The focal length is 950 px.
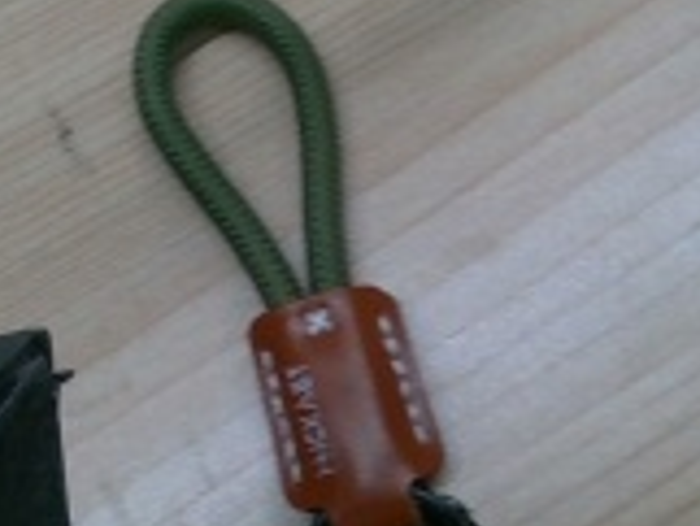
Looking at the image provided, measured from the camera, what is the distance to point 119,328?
166 millimetres

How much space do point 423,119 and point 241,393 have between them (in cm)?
5.8

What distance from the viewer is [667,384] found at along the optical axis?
0.497 ft

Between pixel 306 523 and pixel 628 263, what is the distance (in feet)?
0.23

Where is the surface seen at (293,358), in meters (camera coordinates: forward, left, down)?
(0.151, 0.009, 0.015)

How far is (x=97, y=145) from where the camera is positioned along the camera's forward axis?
6.98 inches

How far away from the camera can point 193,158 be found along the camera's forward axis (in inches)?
6.62

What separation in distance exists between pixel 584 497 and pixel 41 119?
12.0 cm

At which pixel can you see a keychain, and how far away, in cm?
[345, 423], 14.6 cm

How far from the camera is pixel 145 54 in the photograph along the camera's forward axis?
0.17 meters

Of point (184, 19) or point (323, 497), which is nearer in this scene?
point (323, 497)

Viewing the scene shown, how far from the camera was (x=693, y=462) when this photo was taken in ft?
0.48

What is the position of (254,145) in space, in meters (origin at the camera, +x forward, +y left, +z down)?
(0.173, 0.017, -0.021)

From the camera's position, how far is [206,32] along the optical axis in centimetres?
18.1

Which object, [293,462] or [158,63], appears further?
[158,63]

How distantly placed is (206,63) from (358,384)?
2.77 inches

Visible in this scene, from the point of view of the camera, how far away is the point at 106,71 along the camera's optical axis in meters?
0.18
